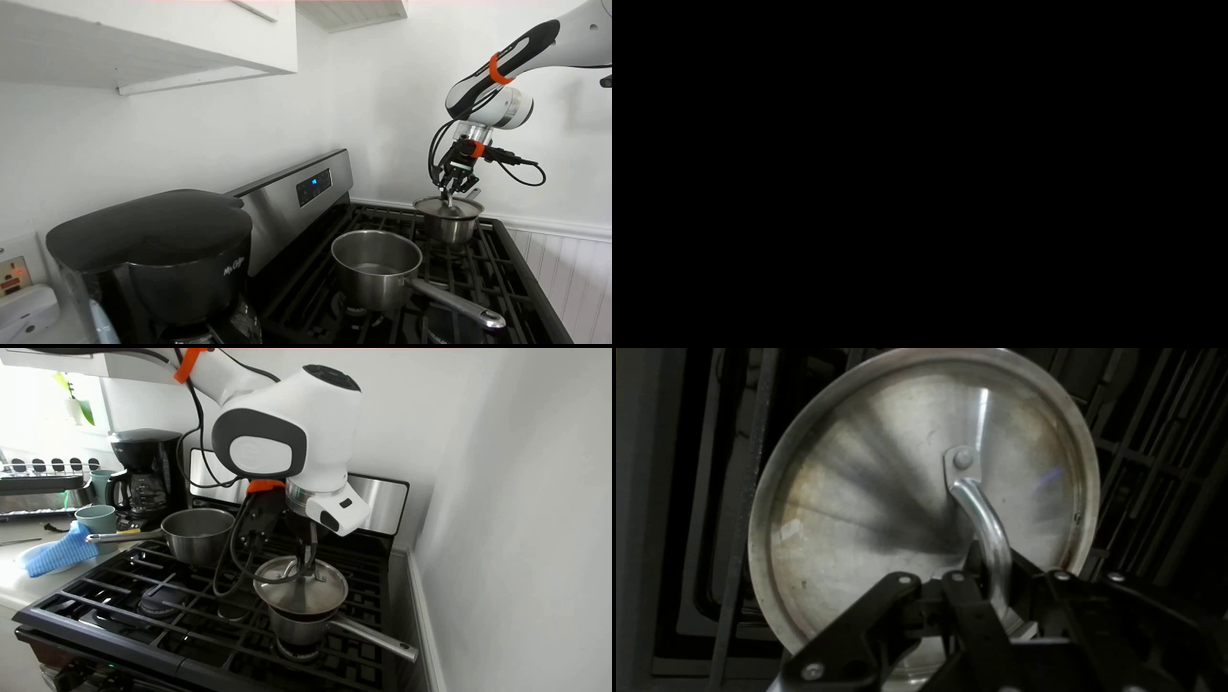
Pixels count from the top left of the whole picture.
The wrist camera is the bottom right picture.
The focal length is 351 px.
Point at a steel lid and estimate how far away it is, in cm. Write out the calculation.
Position in the image: (844, 491)
Edge pixels: (748, 528), (1089, 432)
Apparent size = √((1089 - 748)² + (528 - 432)²) = 354 px
Physical size ≈ 18.0 cm
Distance from the camera = focal length · physical size / apparent size = 351 · 18.0 / 354 = 17.8 cm
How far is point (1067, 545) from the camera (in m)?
0.214
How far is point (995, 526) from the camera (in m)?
0.156
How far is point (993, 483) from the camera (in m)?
0.181
